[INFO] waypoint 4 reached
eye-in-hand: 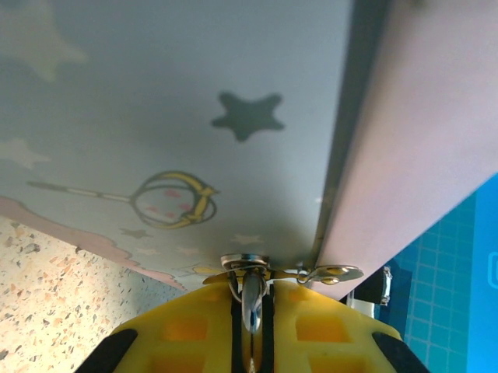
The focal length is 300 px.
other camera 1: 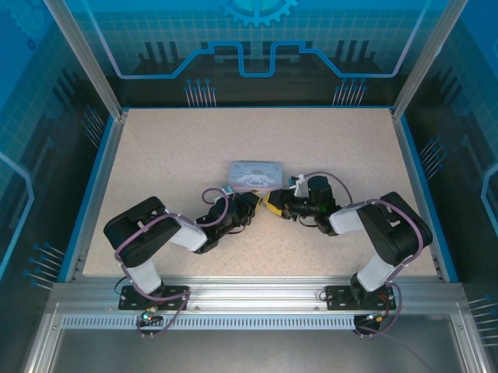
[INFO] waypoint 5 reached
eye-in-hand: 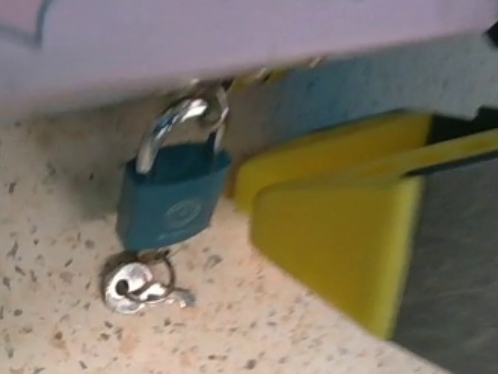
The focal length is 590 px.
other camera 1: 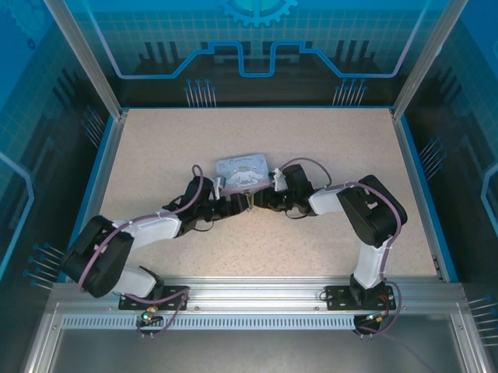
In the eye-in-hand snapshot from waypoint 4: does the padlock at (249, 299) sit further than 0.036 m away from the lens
yes
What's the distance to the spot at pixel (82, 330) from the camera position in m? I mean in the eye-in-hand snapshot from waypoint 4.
That's 0.136 m.
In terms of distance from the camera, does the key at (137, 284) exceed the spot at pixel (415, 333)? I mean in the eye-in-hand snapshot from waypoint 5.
yes
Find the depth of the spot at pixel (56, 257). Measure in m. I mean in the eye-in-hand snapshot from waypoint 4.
Close to 0.113 m.
